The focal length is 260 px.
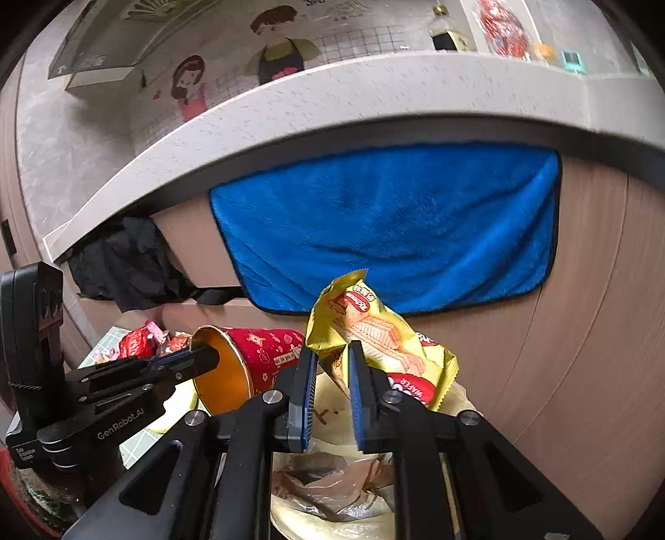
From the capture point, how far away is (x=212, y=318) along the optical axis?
375 mm

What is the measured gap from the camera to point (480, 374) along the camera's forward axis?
0.300 m

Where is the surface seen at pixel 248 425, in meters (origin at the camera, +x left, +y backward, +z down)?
(0.024, -0.064, 0.042)

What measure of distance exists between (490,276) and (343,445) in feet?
0.762

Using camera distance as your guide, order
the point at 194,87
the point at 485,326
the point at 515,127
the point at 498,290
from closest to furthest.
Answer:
the point at 515,127, the point at 498,290, the point at 485,326, the point at 194,87

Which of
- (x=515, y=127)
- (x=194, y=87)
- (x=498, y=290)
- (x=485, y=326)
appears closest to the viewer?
(x=515, y=127)

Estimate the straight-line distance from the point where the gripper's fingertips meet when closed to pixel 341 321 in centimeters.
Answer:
2.5

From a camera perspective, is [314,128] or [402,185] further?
[402,185]

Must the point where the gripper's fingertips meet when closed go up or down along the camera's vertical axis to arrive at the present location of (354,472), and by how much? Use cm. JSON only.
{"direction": "down", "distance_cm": 16.0}

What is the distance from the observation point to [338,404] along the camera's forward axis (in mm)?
277

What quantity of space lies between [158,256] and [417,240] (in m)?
0.331

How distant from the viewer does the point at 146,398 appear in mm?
99

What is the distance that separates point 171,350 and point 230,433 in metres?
0.414

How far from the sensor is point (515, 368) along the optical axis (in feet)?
0.921

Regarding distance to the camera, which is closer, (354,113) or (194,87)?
(354,113)

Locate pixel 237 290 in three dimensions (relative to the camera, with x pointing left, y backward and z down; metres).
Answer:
(0.128, -0.337, 0.013)

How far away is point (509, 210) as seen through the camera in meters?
0.180

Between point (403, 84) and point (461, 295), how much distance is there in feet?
0.654

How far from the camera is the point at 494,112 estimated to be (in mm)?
132

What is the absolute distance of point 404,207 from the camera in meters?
0.207

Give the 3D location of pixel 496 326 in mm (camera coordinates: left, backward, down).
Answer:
(-196, -255, 54)

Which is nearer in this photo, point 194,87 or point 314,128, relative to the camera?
point 314,128

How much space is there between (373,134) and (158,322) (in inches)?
20.55

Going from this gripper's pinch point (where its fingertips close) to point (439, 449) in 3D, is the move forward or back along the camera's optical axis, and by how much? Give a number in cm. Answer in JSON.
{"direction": "back", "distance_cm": 6.8}

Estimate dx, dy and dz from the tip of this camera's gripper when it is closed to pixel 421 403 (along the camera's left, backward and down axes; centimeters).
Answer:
(-2.9, 5.5, 0.4)

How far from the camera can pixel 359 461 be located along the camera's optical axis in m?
0.220

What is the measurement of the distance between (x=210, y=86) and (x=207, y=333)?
37.72 inches
